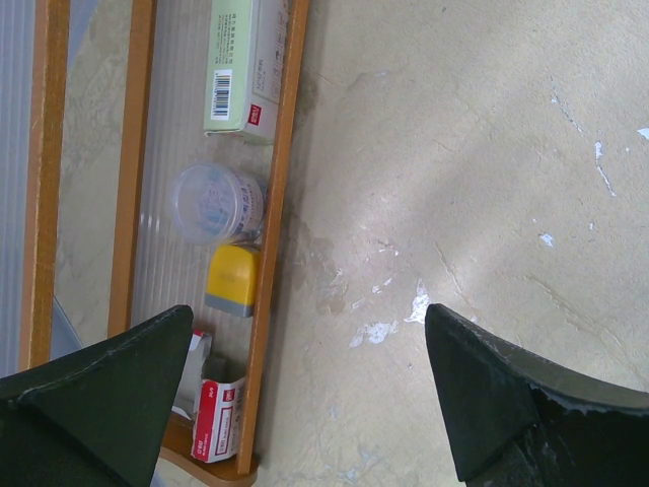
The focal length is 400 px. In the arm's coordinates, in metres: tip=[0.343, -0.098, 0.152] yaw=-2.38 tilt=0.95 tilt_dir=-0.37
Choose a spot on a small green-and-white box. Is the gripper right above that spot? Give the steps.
Small green-and-white box: at (248, 27)
Spot straight below the gripper: (416, 283)
Error right in the picture: about -0.087 m
Error up in the picture: about 0.163 m
Picture right, in the arm's axes = (cos(yaw), sin(yaw)) = (cos(-2.38), sin(-2.38)) = (-0.724, -0.690)
Picture up, in the arm's axes = (-sin(yaw), cos(yaw)) = (0.690, -0.724)
Move = error right * picture right + error up * picture up = -0.087 * (-0.724, -0.690) + 0.163 * (0.690, -0.724) = (0.175, -0.058) m
Target = tip + move = (0.343, -0.098) + (0.175, -0.058) = (0.518, -0.156) m
Length of the move = sqrt(0.175^2 + (-0.058)^2) = 0.184 m
Lined up (within 0.02 m)? 0.184 >= 0.02, so no
